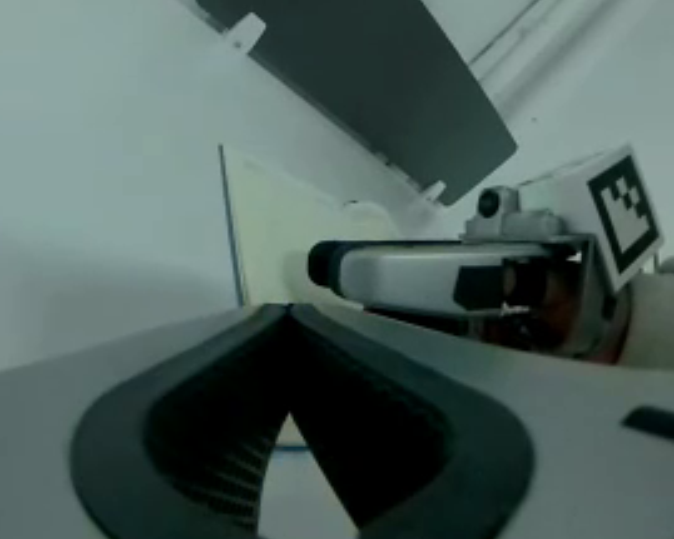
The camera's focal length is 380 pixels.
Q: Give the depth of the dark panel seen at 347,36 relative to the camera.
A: I'd estimate 0.506 m.
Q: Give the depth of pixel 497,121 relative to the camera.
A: I'd estimate 0.794 m.
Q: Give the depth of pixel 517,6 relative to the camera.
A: I'd estimate 0.703 m.
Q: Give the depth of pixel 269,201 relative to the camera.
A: I'd estimate 0.304 m.
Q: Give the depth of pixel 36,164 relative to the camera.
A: I'd estimate 0.140 m.
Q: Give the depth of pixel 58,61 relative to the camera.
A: I'd estimate 0.175 m.
